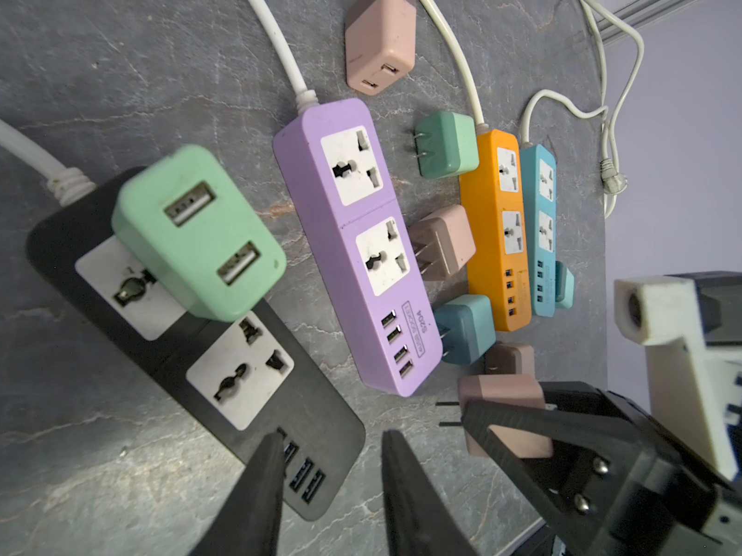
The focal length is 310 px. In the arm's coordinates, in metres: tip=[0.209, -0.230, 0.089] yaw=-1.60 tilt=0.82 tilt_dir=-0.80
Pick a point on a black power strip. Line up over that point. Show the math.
Black power strip: pixel (145, 308)
Spot straight below the gripper: (256, 410)
Gap right in the image ≈ -0.042 m
Gap up in the image ≈ 0.041 m
Image right, in the arm's axes = (cos(yaw), sin(yaw)) = (cos(-1.60), sin(-1.60)) = (-0.029, -1.000)
Image up, in the arm's axes = (-sin(yaw), cos(yaw)) = (1.000, -0.029)
Move = gap right × image right + gap up × image up = -0.042 × (-0.029, -1.000) + 0.041 × (1.000, -0.029) = (0.042, 0.041) m
New position = tip + move = (0.209, -0.230) + (0.042, 0.041) = (0.251, -0.189) m
Length of the move = √(0.042² + 0.041²) = 0.059 m
Already lined up (within 0.02 m)? 0.059 ≥ 0.02, so no
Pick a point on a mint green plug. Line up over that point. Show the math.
Mint green plug: pixel (199, 230)
Spot straight below the gripper: (256, 410)
Gap right in the image ≈ -0.038 m
Gap up in the image ≈ 0.059 m
Image right, in the arm's axes = (cos(yaw), sin(yaw)) = (cos(-1.60), sin(-1.60)) = (-0.029, -1.000)
Image up, in the arm's axes = (-sin(yaw), cos(yaw)) = (1.000, -0.029)
Move = gap right × image right + gap up × image up = -0.038 × (-0.029, -1.000) + 0.059 × (1.000, -0.029) = (0.060, 0.036) m
New position = tip + move = (0.209, -0.230) + (0.060, 0.036) = (0.269, -0.194) m
Length of the move = √(0.060² + 0.036²) = 0.070 m
Already lined up (within 0.02 m)? 0.070 ≥ 0.02, so no
